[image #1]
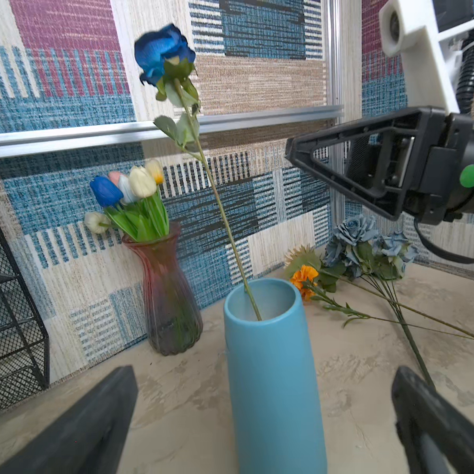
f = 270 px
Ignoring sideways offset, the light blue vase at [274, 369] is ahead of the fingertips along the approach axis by 8.3 centimeters.
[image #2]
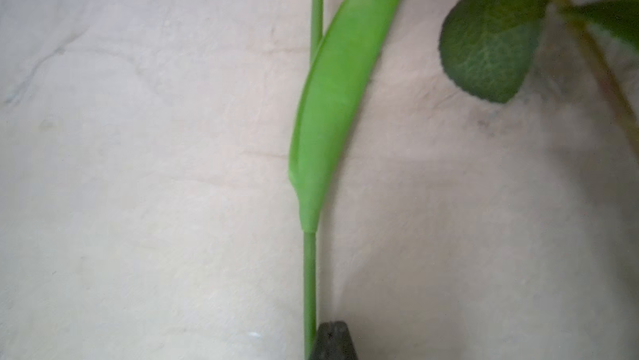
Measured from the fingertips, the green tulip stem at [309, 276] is 2.2 centimeters away.
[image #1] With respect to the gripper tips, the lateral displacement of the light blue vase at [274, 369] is 1.3 centimeters right.
